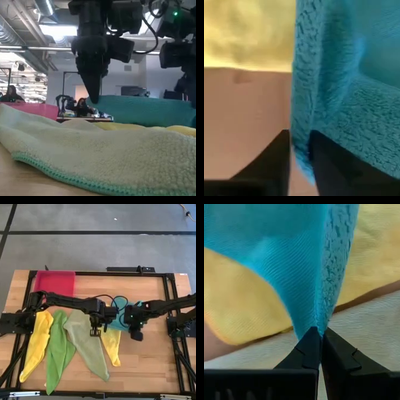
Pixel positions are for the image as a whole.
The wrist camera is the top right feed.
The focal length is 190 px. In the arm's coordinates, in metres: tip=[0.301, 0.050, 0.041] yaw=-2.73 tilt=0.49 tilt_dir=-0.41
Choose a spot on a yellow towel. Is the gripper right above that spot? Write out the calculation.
Yellow towel: at (220, 36)
Where the gripper would land: (303, 139)
Offset right in the image ≈ -0.082 m
Offset up in the image ≈ 0.078 m
Image right, in the arm's axes = (cos(yaw), sin(yaw)) = (cos(-2.73), sin(-2.73)) = (-0.916, -0.400)
Image up, in the arm's axes = (-sin(yaw), cos(yaw)) = (0.400, -0.916)
Move = offset right × image right + offset up × image up = -0.082 × (-0.916, -0.400) + 0.078 × (0.400, -0.916) = (0.106, -0.039) m
New position = tip + move = (0.301, 0.050) + (0.106, -0.039) = (0.407, 0.011) m
Distance to move = √(0.106² + (-0.039)²) = 0.113 m
Lined up (within 0.02 m)? 0.113 ≥ 0.02, so no
